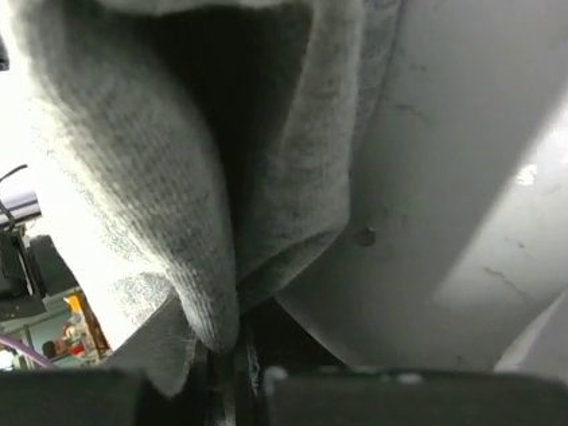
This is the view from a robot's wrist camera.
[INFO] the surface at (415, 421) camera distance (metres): 0.033
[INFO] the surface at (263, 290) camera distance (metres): 0.097
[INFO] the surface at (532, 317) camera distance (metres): 0.068
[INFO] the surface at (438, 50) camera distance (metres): 0.066
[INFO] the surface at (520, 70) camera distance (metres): 0.057
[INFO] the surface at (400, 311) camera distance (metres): 0.093
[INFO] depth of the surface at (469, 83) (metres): 0.064
